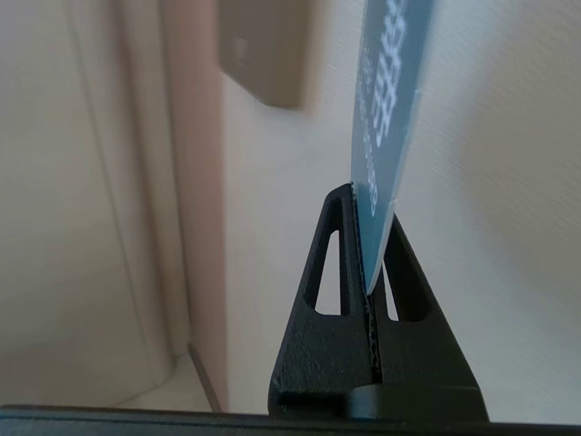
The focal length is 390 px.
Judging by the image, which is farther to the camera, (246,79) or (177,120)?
(177,120)

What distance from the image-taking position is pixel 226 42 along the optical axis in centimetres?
21.8

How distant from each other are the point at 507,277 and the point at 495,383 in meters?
0.042

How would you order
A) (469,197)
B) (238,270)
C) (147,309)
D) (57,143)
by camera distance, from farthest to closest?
(147,309) → (57,143) → (238,270) → (469,197)

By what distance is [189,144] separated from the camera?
1.885 feet

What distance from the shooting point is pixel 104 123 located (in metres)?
0.558

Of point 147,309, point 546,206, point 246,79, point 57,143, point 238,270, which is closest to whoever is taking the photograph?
point 546,206

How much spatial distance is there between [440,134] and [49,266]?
667 mm

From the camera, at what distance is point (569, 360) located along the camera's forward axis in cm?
10.3

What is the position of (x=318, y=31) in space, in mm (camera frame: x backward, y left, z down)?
(-168, -12, -81)

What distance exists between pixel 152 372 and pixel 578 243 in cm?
96.0

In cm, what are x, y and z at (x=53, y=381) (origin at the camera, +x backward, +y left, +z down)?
(-76.7, 45.0, 31.0)

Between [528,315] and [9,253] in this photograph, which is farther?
[9,253]

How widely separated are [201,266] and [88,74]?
341 mm

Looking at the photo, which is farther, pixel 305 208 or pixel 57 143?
pixel 57 143

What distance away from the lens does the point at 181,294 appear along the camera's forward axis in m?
0.895

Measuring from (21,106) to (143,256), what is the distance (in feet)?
1.045

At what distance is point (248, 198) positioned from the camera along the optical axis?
298 millimetres

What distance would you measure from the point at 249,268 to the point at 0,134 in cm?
38.5

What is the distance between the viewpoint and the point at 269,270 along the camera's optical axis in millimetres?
297

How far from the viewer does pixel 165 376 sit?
3.093 feet

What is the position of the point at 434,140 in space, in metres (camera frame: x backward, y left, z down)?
(-0.126, -0.048, -0.026)

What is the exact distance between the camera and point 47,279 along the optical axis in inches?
25.21
